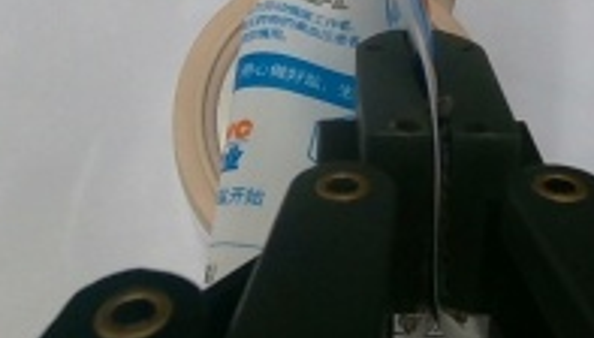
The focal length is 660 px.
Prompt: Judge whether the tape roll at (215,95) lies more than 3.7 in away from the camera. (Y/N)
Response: Y

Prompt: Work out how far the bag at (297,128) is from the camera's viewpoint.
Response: The estimated depth of the bag at (297,128) from the camera is 4.9 in.

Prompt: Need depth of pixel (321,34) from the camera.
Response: The picture puts pixel (321,34) at a depth of 5.5 in.

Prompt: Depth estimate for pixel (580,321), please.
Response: The distance from the camera to pixel (580,321) is 2.3 in.

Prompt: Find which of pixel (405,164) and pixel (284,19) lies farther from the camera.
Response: Comparing pixel (284,19) and pixel (405,164), the more distant object is pixel (284,19).

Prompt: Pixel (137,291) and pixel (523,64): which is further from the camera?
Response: Given pixel (137,291) and pixel (523,64), the farther one from the lens is pixel (523,64).

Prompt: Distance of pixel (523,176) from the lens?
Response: In this image, the depth of pixel (523,176) is roughly 3.1 in.

